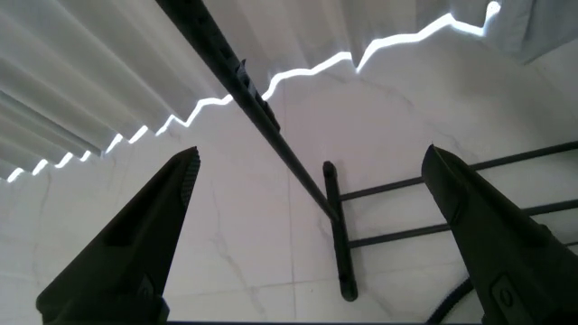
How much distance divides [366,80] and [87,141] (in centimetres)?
131.0

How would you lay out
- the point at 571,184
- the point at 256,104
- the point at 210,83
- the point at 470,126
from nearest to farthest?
1. the point at 256,104
2. the point at 571,184
3. the point at 470,126
4. the point at 210,83

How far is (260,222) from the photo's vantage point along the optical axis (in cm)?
95.2

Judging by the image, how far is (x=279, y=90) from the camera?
1.207 m

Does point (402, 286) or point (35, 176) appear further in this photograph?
point (35, 176)

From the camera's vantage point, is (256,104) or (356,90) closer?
(256,104)

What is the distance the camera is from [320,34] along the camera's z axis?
107.0 cm

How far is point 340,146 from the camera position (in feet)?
3.224

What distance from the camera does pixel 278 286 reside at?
832 millimetres

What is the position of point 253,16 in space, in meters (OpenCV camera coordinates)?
(-0.116, -0.507, 1.004)

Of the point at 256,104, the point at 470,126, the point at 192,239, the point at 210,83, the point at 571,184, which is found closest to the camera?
the point at 256,104

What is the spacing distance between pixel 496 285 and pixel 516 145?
832mm

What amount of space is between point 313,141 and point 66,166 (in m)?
1.336

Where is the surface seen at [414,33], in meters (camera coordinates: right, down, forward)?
(0.461, -0.473, 1.058)

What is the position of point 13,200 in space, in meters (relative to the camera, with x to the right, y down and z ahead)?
(-1.440, 0.194, 1.532)

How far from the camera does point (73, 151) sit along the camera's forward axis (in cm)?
145.6

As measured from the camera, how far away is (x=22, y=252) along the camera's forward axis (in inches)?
51.58

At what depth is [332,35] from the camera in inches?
42.26

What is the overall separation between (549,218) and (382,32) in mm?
769

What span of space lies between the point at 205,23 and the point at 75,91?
3.682 feet

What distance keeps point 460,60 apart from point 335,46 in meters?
0.429

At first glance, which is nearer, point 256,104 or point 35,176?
point 256,104

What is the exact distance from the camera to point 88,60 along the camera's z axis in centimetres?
105.2
